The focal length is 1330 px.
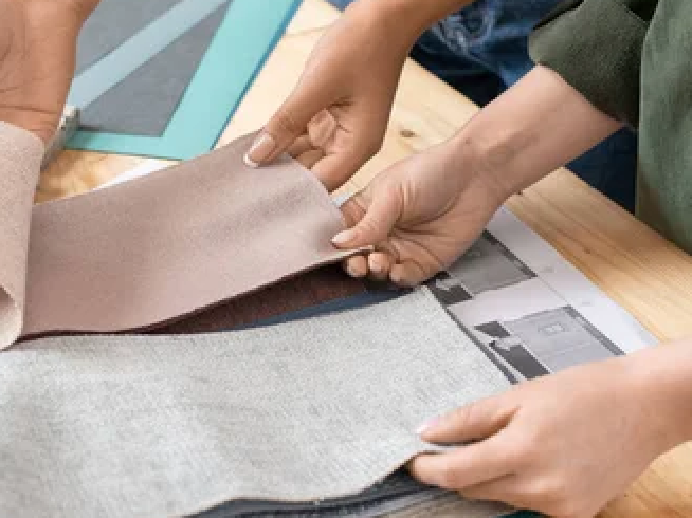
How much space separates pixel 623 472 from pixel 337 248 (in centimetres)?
29

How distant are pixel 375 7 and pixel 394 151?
133 millimetres

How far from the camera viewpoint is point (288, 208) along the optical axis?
1028 mm

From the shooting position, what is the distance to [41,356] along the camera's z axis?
830 mm

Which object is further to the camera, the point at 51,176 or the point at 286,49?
the point at 286,49

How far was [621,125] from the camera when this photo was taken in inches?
44.8

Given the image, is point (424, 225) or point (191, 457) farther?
point (424, 225)

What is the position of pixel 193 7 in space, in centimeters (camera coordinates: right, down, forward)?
(-16, -27, 139)

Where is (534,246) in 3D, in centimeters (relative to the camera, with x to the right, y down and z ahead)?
(15, -1, 108)

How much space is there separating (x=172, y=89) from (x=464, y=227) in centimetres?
36

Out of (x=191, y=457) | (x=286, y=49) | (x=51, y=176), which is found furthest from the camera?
(x=286, y=49)

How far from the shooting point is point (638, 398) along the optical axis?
0.82 metres

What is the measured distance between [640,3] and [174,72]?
0.46m

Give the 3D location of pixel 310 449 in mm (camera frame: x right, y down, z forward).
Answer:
(-22, 115, 811)

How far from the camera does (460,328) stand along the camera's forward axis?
0.94 meters

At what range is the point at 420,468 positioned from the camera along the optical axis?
31.7 inches

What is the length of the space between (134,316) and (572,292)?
34 centimetres

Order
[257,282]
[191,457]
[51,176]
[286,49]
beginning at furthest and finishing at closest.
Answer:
[286,49] → [51,176] → [257,282] → [191,457]

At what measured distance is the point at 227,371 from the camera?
867mm

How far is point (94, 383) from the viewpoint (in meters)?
0.82

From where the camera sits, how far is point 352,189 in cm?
114

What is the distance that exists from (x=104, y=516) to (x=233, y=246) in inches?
12.2

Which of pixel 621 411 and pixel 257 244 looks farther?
pixel 257 244
